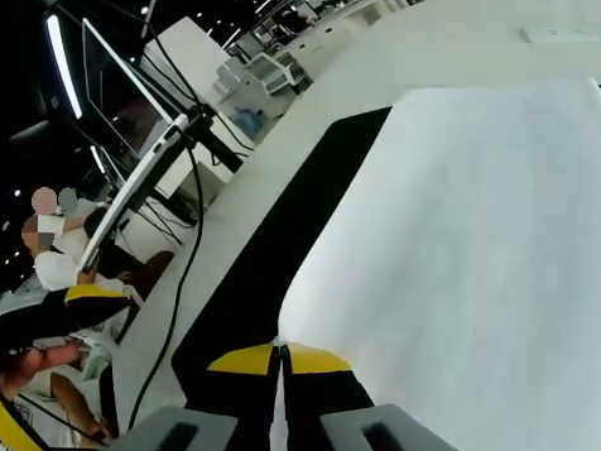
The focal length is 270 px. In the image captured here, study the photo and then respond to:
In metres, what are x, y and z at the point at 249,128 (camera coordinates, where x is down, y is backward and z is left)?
(-1.389, -3.568, 0.705)

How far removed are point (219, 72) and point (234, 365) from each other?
399.7cm

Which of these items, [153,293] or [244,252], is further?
[153,293]

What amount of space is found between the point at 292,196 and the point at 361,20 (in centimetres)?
264.9

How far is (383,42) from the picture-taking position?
0.442 metres

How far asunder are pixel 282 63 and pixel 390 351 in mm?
3245

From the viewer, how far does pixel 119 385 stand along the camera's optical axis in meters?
0.235

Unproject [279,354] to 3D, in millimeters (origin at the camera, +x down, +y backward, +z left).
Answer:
(57, -108, 8)

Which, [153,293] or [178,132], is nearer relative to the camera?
[178,132]

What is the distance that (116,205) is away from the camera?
0.283 m

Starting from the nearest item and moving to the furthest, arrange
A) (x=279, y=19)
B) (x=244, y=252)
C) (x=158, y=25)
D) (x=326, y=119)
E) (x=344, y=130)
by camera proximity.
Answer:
(x=244, y=252)
(x=344, y=130)
(x=326, y=119)
(x=158, y=25)
(x=279, y=19)

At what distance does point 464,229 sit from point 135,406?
313 mm

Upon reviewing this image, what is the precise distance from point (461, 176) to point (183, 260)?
33.7 cm

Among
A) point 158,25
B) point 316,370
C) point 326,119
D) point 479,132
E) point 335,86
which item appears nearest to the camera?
point 316,370

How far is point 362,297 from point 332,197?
97mm

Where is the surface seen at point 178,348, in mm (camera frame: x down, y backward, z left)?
(114, -210, 111)

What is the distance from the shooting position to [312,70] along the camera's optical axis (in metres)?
2.445

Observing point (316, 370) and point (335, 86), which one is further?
point (335, 86)

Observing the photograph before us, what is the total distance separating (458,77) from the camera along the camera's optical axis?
0.656 ft

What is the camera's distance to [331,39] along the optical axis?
6.518 ft

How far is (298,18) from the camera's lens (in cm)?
378.3

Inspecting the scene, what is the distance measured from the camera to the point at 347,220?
0.176 meters

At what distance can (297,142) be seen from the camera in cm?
34.6
